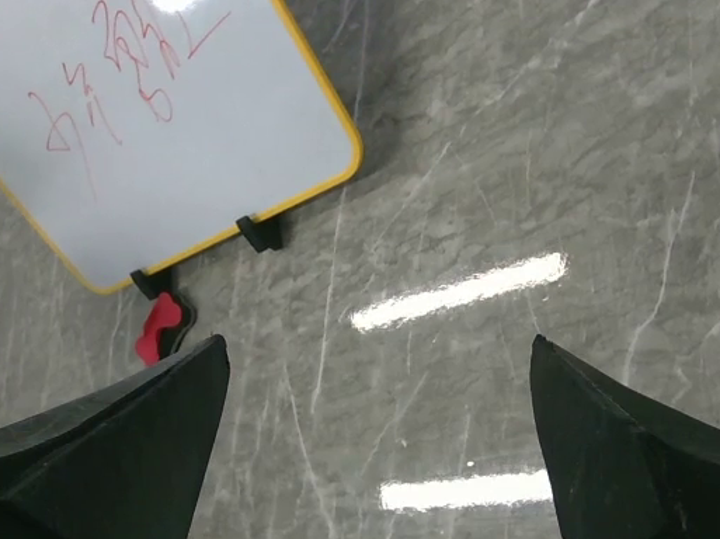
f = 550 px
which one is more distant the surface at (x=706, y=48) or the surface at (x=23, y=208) The surface at (x=23, y=208).
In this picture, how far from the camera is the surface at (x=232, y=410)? 0.479 m.
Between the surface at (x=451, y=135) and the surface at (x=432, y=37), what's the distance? 0.074 m.
